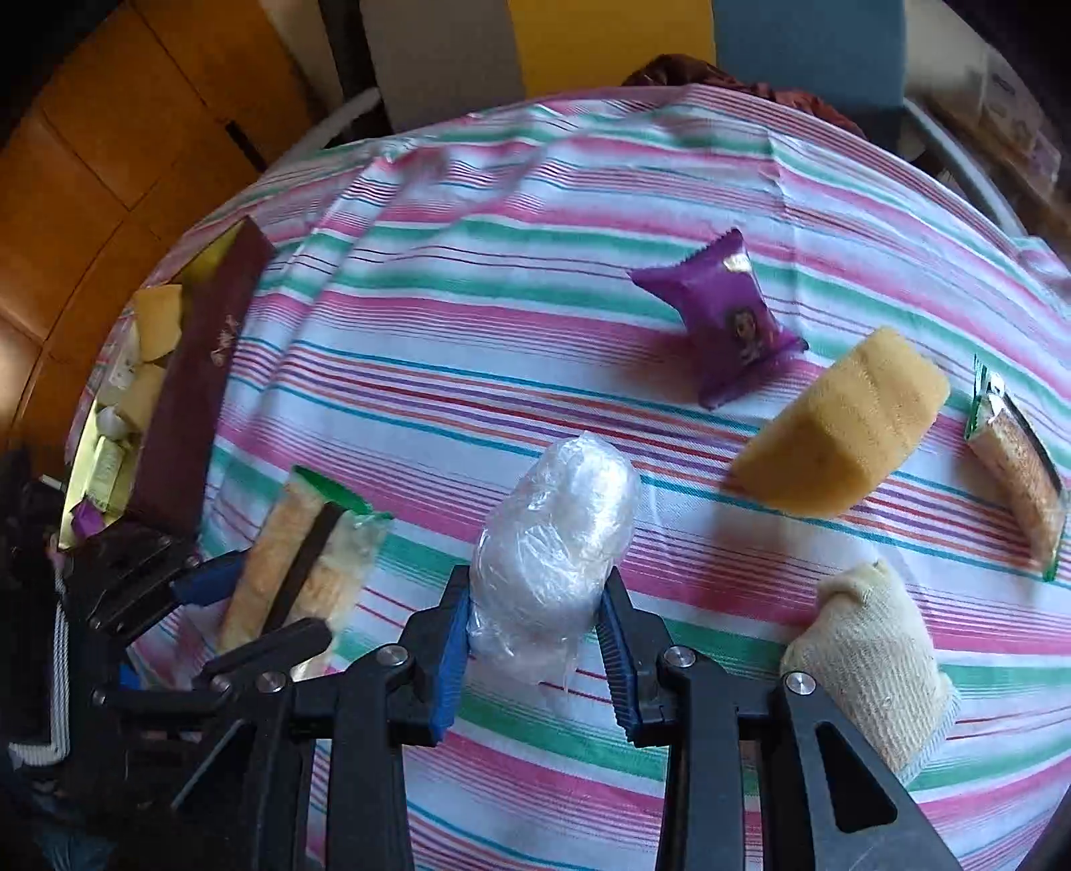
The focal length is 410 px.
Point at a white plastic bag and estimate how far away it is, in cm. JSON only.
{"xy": [548, 545], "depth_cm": 10.4}
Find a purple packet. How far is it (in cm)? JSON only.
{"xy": [737, 337], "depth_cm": 13.9}
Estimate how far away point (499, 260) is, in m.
0.21
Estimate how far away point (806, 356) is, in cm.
15.1
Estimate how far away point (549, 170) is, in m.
0.22
